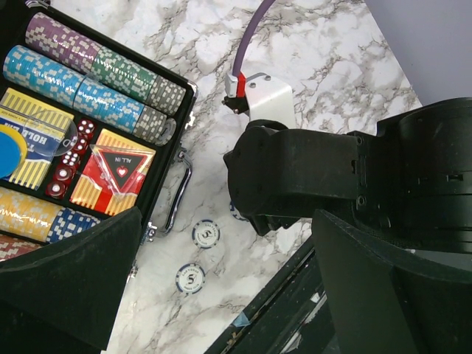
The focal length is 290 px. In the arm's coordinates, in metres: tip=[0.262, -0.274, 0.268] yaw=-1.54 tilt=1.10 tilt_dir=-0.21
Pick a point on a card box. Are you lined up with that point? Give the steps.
Card box: pixel (37, 133)
Spot straight below the gripper: (154, 224)
Gap right in the image ≈ -0.126 m
Gap up in the image ≈ 0.096 m
Image right, in the arm's axes = (cos(yaw), sin(yaw)) = (cos(-1.54), sin(-1.54)) = (0.031, -1.000)
Image up, in the arm's axes = (-sin(yaw), cos(yaw)) = (1.000, 0.031)
Move = gap right × image right + gap up × image up = -0.126 × (0.031, -1.000) + 0.096 × (1.000, 0.031) = (0.092, 0.129) m
New position = tip + move = (0.262, -0.274) + (0.092, 0.129) = (0.354, -0.145) m
Distance to move = √(0.092² + 0.129²) = 0.158 m
Lined up (within 0.02 m)? 0.158 ≥ 0.02, so no
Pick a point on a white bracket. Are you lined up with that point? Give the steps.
White bracket: pixel (269, 96)
Spot straight below the gripper: (154, 224)
Gap right in the image ≈ 0.077 m
Gap up in the image ≈ 0.117 m
Image right, in the arm's axes = (cos(yaw), sin(yaw)) = (cos(-1.54), sin(-1.54)) = (0.031, -1.000)
Image up, in the arm's axes = (-sin(yaw), cos(yaw)) = (1.000, 0.031)
Move = gap right × image right + gap up × image up = 0.077 × (0.031, -1.000) + 0.117 × (1.000, 0.031) = (0.119, -0.073) m
New position = tip + move = (0.262, -0.274) + (0.119, -0.073) = (0.381, -0.347) m
Distance to move = √(0.119² + (-0.073)²) = 0.140 m
Lined up (within 0.02 m)? 0.140 ≥ 0.02, so no
